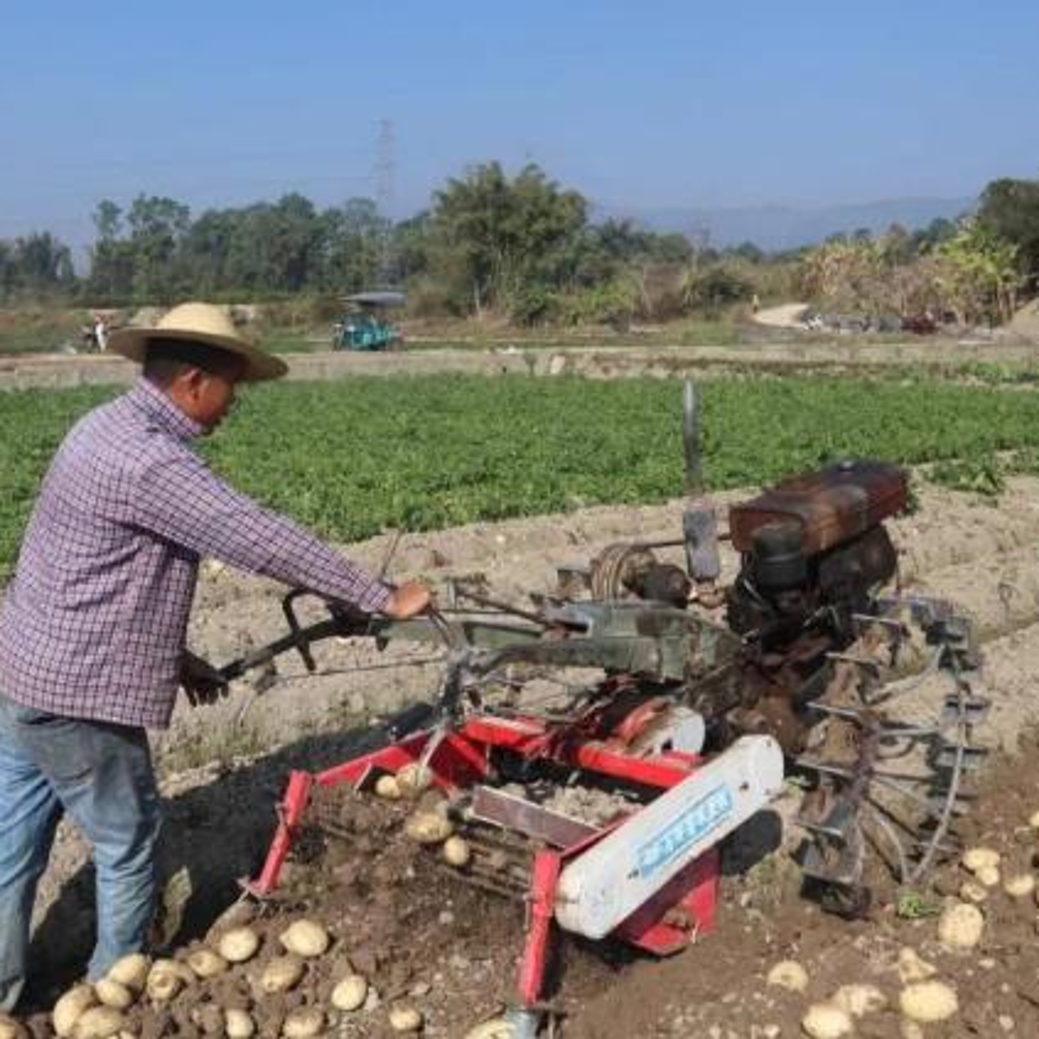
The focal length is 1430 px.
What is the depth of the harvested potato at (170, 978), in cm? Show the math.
Opposite edges: (145, 980), (196, 980)
Actual size ≈ 14.0 cm
Apparent size = 196 - 145 = 51 px
Distance from the camera = focal length * actual size / apparent size = 1430 * 14.0 / 51 = 392.5 cm
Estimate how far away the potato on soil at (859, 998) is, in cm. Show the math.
Opposite edges: (831, 1000), (888, 1000)
Actual size ≈ 16.3 cm
Apparent size = 888 - 831 = 57 px
Distance from the camera = focal length * actual size / apparent size = 1430 * 16.3 / 57 = 408.9 cm
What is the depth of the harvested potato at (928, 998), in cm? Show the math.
Opposite edges: (897, 1000), (959, 1000)
Actual size ≈ 17.4 cm
Apparent size = 959 - 897 = 62 px
Distance from the camera = focal length * actual size / apparent size = 1430 * 17.4 / 62 = 401.3 cm
